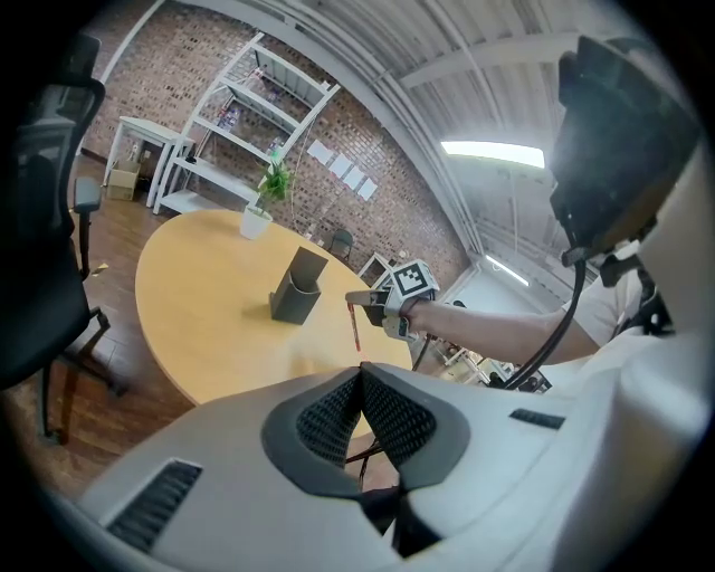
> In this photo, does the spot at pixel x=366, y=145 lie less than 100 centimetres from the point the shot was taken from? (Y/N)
N.
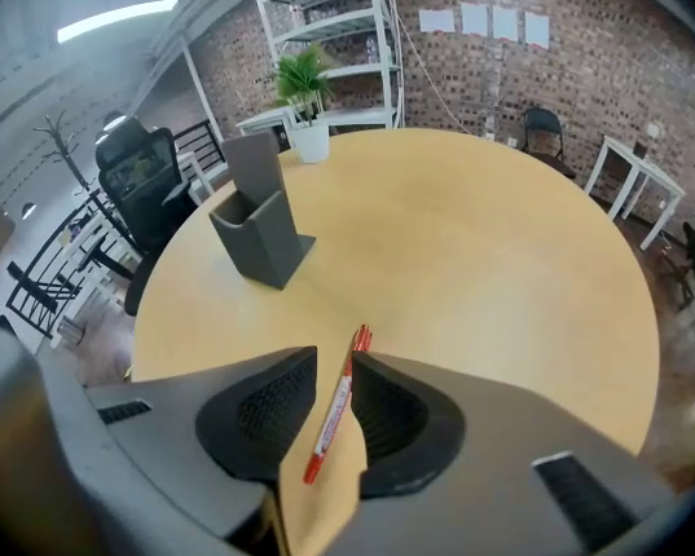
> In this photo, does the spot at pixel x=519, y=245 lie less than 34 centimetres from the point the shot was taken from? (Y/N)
Y.
